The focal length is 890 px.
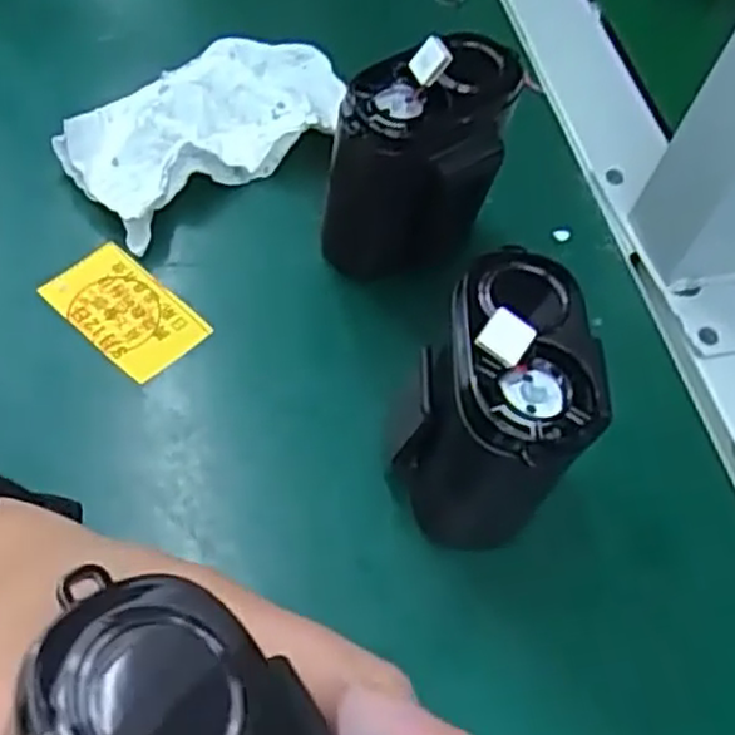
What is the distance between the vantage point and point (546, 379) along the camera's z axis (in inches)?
10.60

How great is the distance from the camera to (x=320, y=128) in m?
0.397

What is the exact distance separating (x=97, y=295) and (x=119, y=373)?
4.1cm

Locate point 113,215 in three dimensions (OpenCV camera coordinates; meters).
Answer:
(-0.111, -0.067, 0.373)

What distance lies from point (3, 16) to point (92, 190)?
0.507 feet

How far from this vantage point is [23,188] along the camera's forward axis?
396 millimetres

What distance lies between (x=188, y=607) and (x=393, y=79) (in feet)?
0.780

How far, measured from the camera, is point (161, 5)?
0.477 metres

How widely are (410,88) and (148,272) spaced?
128 millimetres

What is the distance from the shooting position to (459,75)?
1.061ft

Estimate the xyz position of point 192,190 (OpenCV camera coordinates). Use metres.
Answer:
(-0.078, -0.078, 0.382)

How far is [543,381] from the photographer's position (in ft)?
0.885

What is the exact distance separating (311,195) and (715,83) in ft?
0.505

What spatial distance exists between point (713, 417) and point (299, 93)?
0.215m

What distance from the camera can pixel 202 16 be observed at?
47.1cm

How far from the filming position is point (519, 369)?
0.267 metres

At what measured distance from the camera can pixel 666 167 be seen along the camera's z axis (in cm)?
37.2

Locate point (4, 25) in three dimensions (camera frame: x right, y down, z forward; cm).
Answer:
(-19.4, -18.4, 44.8)
